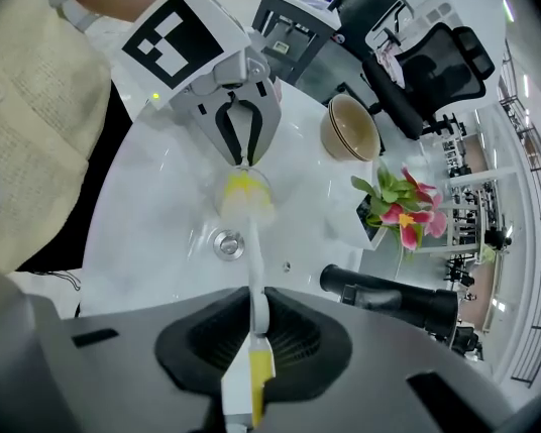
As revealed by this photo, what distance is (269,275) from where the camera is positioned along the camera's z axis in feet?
0.687

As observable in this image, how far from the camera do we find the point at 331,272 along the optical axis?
22.1 centimetres

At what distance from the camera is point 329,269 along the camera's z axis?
0.742 ft

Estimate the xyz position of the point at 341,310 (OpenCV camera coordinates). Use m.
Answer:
(0.036, 0.047, 0.067)

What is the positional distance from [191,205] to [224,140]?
0.293 ft

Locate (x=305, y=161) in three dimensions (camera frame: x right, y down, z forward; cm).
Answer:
(5.6, -8.7, 23.4)

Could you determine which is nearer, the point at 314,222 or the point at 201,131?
the point at 201,131

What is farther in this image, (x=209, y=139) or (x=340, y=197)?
(x=340, y=197)

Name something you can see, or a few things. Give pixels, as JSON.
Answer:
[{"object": "white-and-yellow brush handle", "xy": [255, 365]}, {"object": "drain", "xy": [228, 245]}, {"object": "bristles", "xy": [245, 192]}]

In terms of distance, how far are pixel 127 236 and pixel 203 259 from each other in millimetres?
99

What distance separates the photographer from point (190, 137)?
0.556 feet

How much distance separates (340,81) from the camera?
1092 millimetres

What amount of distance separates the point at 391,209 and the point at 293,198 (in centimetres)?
12.8

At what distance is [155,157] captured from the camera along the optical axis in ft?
0.500

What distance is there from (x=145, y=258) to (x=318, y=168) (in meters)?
0.280

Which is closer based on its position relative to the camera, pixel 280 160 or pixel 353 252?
pixel 280 160

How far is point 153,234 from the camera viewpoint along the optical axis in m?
0.152

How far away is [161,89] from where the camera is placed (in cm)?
8.1
